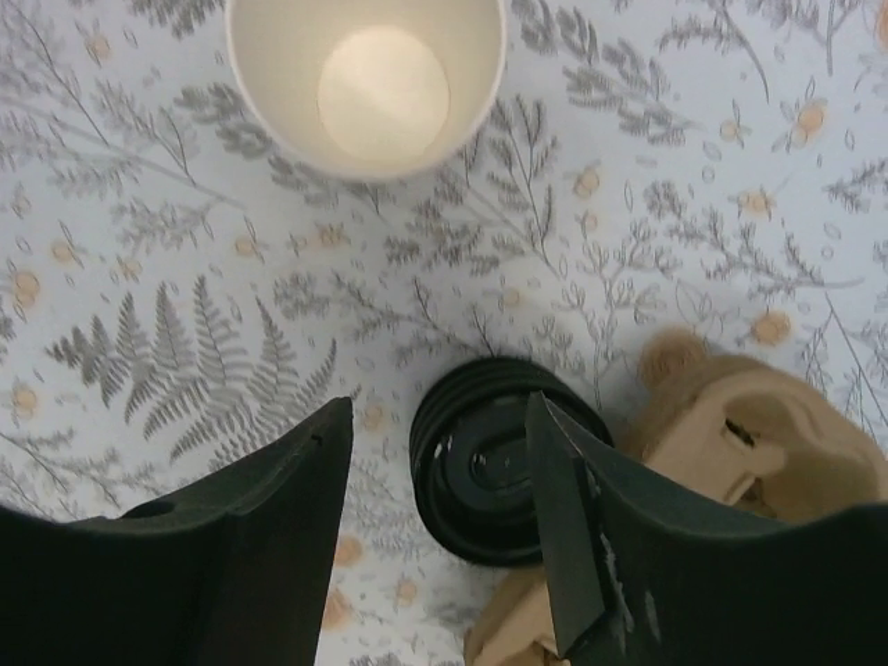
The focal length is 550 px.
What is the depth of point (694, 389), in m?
0.232
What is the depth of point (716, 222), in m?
0.278
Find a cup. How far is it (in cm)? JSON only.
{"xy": [371, 89], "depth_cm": 25.6}
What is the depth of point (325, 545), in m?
0.119
